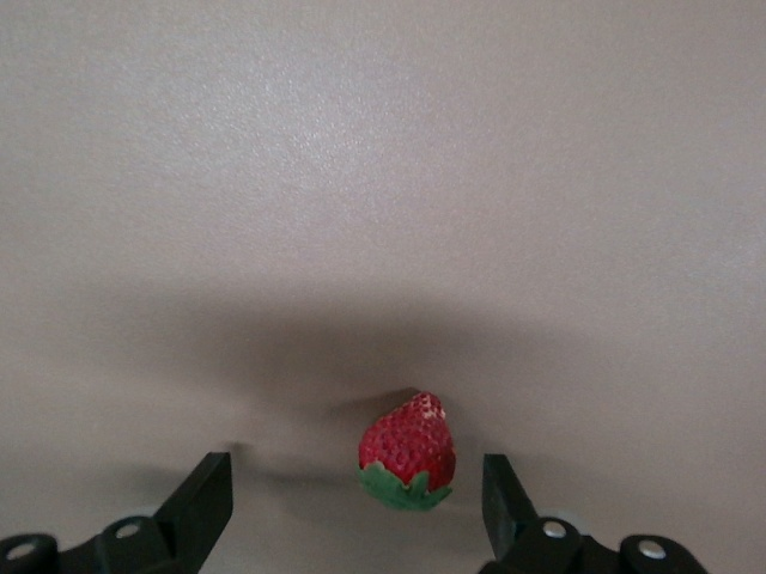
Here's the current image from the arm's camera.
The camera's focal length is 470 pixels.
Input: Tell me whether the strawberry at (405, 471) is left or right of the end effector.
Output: Right.
